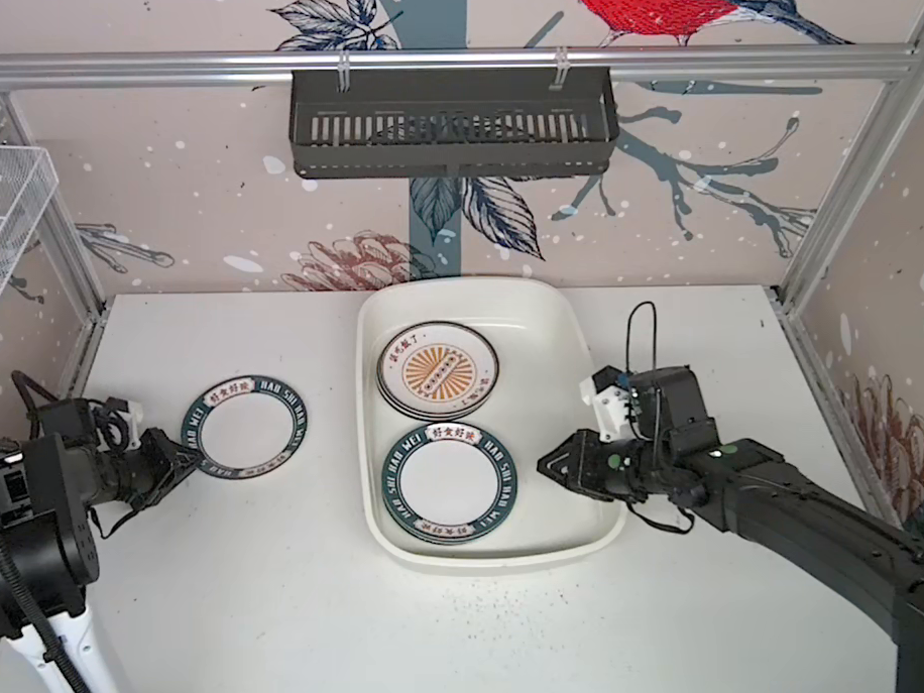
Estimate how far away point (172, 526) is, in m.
0.971
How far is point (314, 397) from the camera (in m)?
1.105
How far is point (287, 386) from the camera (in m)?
1.104
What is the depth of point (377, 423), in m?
1.060
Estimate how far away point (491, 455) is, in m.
1.008
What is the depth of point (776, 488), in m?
0.597
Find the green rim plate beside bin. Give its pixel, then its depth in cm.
(452, 482), 98.3 cm
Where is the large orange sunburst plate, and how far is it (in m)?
(432, 369), 1.106 m
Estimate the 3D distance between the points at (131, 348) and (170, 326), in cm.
7.3
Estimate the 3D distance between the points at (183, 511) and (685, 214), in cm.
87.9
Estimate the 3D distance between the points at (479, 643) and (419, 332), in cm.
46.9
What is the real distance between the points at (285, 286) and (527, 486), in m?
0.550
